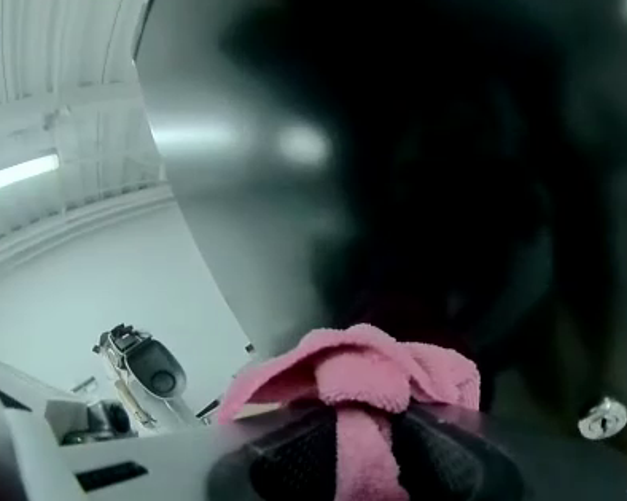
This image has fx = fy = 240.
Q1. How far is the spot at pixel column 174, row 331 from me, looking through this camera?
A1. about 273 centimetres

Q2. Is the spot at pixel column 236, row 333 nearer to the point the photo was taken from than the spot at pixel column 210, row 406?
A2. no

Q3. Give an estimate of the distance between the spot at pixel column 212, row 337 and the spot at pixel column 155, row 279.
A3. about 102 centimetres

